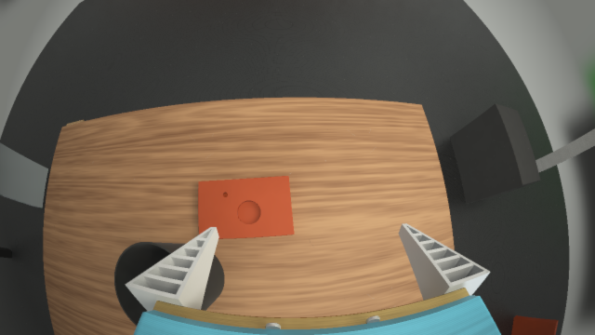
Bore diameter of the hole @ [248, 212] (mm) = 32
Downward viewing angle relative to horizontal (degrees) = 71
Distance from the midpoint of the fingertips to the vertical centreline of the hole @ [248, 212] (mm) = 65
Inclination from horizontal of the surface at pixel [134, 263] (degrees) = 89
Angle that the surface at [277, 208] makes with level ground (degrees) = 0
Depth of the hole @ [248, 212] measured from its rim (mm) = 6
